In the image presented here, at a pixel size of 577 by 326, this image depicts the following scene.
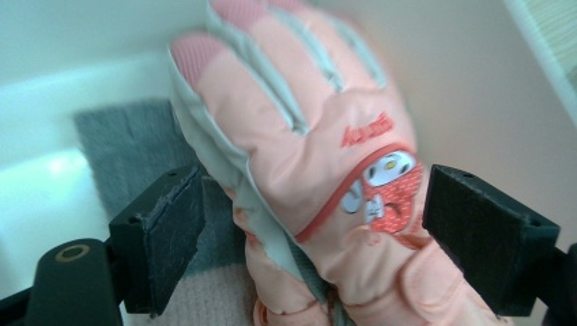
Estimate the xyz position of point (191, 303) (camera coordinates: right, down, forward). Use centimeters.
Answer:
(-5.9, 8.5, 17.7)

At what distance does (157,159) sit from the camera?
7.42 inches

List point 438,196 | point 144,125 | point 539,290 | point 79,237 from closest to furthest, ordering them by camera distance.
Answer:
point 539,290, point 438,196, point 79,237, point 144,125

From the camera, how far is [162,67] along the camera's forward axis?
20.1 cm

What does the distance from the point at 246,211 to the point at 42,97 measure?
144 mm

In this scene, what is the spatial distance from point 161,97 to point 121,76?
27mm

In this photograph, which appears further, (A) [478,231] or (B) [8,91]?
(B) [8,91]

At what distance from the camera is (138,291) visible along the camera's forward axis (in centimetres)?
6.8

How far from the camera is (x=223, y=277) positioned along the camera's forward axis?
186mm

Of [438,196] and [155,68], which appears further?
[155,68]

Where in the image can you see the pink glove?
[306,169]

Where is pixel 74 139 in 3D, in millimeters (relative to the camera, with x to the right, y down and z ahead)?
(-129, -14, 176)

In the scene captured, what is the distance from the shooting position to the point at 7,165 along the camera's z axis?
163 millimetres

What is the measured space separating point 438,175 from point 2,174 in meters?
0.216

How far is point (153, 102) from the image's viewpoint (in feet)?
0.640

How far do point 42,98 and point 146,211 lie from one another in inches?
6.43

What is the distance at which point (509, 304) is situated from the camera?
68mm

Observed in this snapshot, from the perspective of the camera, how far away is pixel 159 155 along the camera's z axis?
0.190 m
